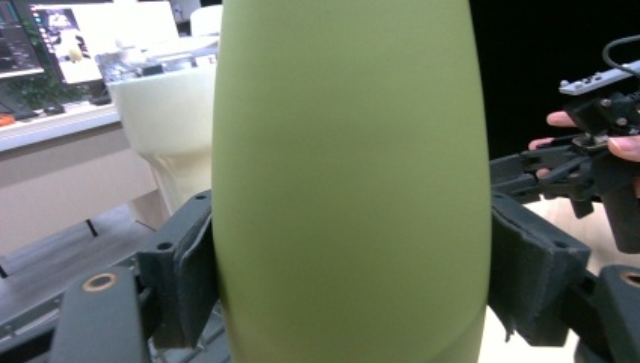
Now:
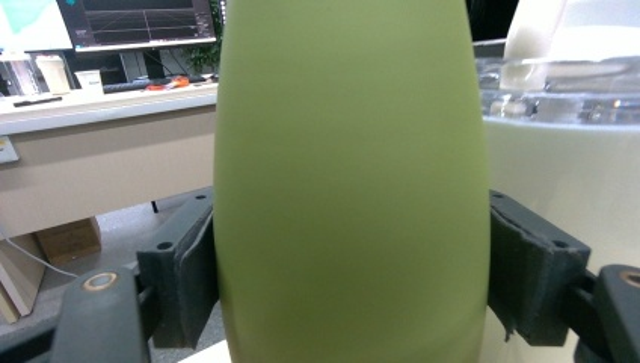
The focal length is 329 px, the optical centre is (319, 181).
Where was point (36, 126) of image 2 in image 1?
out of view
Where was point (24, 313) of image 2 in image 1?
out of view
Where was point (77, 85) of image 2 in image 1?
out of view
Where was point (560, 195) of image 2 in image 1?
[159, 115]
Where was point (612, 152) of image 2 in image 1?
[167, 89]
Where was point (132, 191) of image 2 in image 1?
out of view
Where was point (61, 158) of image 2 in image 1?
out of view
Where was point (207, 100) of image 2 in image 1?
[43, 135]
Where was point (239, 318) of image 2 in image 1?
on the gripper
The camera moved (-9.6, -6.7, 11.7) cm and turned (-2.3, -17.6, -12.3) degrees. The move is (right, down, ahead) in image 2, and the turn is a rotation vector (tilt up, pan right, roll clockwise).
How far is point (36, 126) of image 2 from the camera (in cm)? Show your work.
Match in image 1: out of view, so can't triangulate
Depth by eye ≈ 104.0 cm
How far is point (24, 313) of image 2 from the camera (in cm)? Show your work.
Match in image 1: out of view, so can't triangulate
Depth by eye ≈ 122.5 cm
